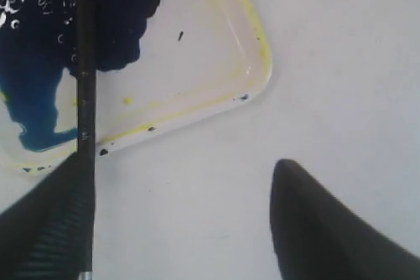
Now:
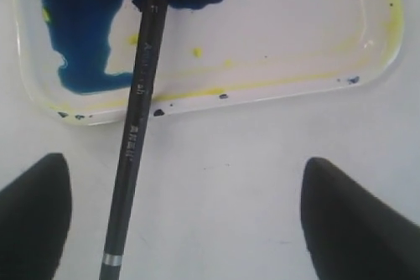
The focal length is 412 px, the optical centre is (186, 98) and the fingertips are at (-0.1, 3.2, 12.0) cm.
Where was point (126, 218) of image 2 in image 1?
[89, 240]
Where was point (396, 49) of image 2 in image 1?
[270, 69]
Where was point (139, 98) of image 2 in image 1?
[85, 143]
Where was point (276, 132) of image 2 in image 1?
[198, 149]
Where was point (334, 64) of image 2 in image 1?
[229, 89]
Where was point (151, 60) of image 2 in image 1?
[89, 112]
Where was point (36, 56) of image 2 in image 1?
[0, 129]
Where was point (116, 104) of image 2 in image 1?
[68, 152]
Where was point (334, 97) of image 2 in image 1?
[234, 113]
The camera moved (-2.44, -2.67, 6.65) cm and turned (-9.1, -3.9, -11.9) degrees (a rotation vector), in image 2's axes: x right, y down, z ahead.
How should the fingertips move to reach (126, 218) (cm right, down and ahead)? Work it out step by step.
Match in image 1: (89, 240)
Lens distortion: small
With the camera's turn undone = (89, 240) rotated by (9.1, 3.9, 11.9) degrees = (102, 150)
Shift in y = 150 - 218 = -68 px
Pixels from centre = 150 - 98 = 52 px
Depth = (focal length * move down - pixels from centre * move ahead) / shift = (412 * (-2.67) - 52 * 6.65) / (-68) = (-1100.04 - 345.8) / (-68) = -1445.84 / (-68) = 21.3 cm
Right of the camera = (x - centre x) * depth / focal length = (126 - 186) * 21.3 / 412 = -3.1 cm
Down from the camera = (y - centre y) * depth / focal length = (218 - 98) * 21.3 / 412 = 6.2 cm
Offset = (right, down, depth) - fingertips = (-3.1, 6.2, 21.3) - (-0.1, 3.2, 12.0) = (-3.0, 3.0, 9.3) cm
Between the fingers? no
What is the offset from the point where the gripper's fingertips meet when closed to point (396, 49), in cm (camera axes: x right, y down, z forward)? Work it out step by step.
Match in image 1: (270, 69)
Lens distortion: small
With the camera's turn undone = (270, 69) rotated by (9.1, 3.9, 11.9) degrees = (313, 23)
Shift in x = 313 - 396 = -83 px
Pixels from centre = 313 - 186 = 127 px
Depth = (focal length * move right - pixels from centre * move ahead) / shift = (412 * (-2.44) - 127 * 6.65) / (-83) = (-1005.28 - 844.55) / (-83) = -1849.83 / (-83) = 22.3 cm
Right of the camera = (x - centre x) * depth / focal length = (396 - 186) * 22.3 / 412 = 11.4 cm
Down from the camera = (y - centre y) * depth / focal length = (49 - 98) * 22.3 / 412 = -2.7 cm
Offset = (right, down, depth) - fingertips = (11.4, -2.7, 22.3) - (-0.1, 3.2, 12.0) = (11.5, -5.9, 10.3) cm
Between the fingers? no
